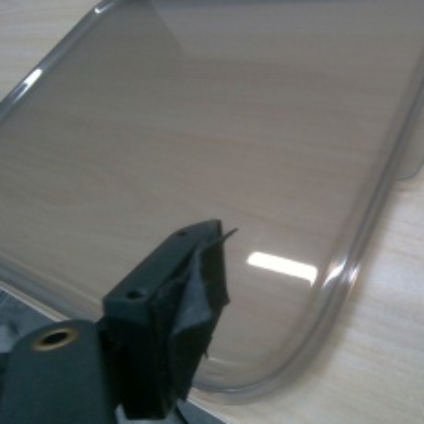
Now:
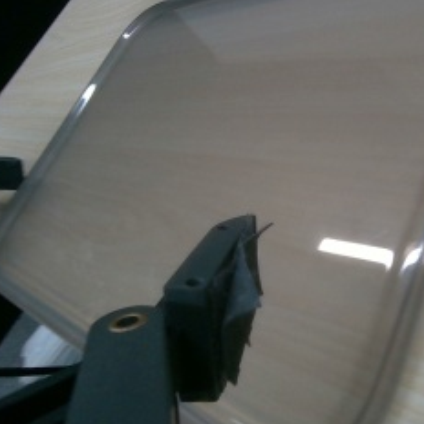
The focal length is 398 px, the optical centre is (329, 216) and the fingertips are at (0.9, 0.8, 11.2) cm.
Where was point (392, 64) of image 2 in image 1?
[350, 73]
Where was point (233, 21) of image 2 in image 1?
[205, 17]
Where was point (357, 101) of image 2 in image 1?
[315, 100]
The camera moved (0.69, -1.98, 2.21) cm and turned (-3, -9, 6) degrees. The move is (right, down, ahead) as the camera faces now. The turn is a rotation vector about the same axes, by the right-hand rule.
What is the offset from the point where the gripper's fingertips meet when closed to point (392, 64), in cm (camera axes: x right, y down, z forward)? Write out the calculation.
Match in image 1: (350, 73)
Lens distortion: small
Without the rotation = (350, 73) rotated by (3, 9, -6) degrees = (398, 41)
Shift in y = 41 - 64 = -23 px
Pixels from centre = 41 - 216 = -175 px
Depth = (focal length · move down - pixels from centre · move ahead) / shift = (398 · (-1.98) - (-175) · 2.21) / (-23) = (-788.04 - (-386.75)) / (-23) = -401.29 / (-23) = 17.4 cm
Right of the camera = (x - centre x) · depth / focal length = (392 - 329) · 17.4 / 398 = 2.8 cm
Down from the camera = (y - centre y) · depth / focal length = (64 - 216) · 17.4 / 398 = -6.6 cm
From the fingertips = (right, down, depth) - fingertips = (2.8, -6.6, 17.4) - (0.9, 0.8, 11.2) = (1.9, -7.4, 6.2) cm
Is that point where the fingertips would close? no
